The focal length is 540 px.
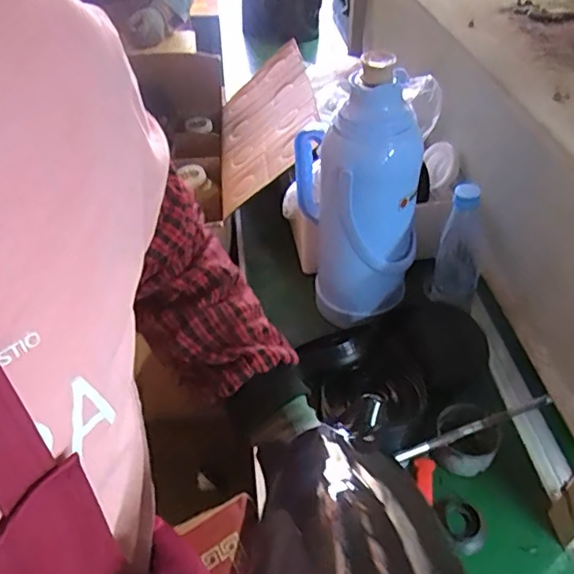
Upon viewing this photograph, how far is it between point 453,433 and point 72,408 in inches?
19.66

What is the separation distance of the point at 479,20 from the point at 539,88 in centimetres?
25.8

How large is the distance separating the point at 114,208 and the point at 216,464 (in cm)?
122.1

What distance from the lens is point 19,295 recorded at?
0.219 metres

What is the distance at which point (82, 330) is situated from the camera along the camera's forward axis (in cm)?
25.0

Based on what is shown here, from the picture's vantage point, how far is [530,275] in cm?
69.2

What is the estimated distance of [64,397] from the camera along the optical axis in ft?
0.784

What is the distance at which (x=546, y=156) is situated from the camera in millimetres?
616

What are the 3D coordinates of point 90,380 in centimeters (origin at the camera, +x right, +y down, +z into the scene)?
(-9.1, 4.3, 25.0)

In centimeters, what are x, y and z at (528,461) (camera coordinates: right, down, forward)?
(30.0, 21.7, 67.4)

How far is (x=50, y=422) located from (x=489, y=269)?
0.681 m

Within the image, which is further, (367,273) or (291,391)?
(367,273)

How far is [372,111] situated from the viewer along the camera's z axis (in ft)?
2.055

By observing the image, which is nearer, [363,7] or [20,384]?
[20,384]

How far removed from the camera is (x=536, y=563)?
1.922 feet

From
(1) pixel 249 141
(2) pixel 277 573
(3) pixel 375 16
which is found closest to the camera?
(2) pixel 277 573

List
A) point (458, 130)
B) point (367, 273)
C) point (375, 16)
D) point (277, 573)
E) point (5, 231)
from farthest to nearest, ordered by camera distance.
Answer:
point (375, 16)
point (458, 130)
point (367, 273)
point (277, 573)
point (5, 231)

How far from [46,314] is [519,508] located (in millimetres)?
602

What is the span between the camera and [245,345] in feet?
1.446

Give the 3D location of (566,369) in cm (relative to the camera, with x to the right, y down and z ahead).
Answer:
(32.6, 9.6, 63.3)

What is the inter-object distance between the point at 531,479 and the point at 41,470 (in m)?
0.609

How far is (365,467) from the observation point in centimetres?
35.4

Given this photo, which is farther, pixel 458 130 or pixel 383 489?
pixel 458 130
